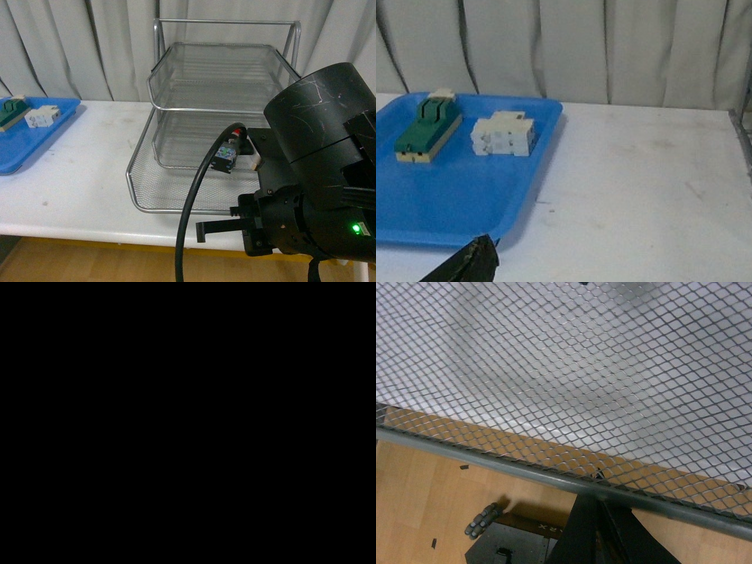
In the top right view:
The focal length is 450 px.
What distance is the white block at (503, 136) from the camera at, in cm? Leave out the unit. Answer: 59.2
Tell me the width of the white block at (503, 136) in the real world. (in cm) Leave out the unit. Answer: 8.2
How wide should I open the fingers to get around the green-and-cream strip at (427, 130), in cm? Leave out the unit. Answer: 5.4
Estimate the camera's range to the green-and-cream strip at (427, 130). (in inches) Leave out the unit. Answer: 23.9
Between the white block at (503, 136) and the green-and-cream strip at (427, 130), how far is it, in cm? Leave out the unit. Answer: 11.0
